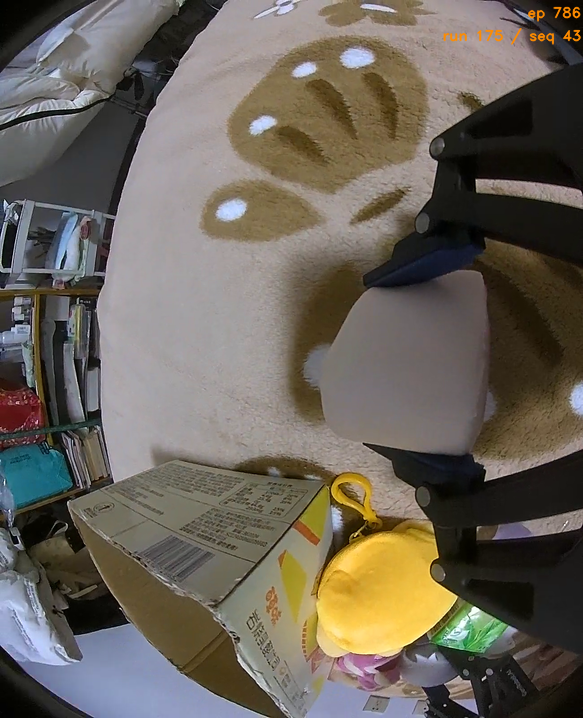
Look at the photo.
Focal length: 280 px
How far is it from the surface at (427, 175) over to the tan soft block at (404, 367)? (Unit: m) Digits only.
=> 0.117
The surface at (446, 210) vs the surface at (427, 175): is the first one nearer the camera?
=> Yes.
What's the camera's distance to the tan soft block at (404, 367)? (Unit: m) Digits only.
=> 0.084
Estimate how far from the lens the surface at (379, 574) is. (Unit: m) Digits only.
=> 0.114
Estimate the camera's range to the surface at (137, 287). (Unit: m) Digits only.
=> 0.237
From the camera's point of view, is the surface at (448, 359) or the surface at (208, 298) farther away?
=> surface at (208, 298)
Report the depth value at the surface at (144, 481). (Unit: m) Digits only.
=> 0.169
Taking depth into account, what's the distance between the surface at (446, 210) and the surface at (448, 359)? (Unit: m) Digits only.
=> 0.046
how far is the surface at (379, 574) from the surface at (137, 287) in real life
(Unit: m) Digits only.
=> 0.306
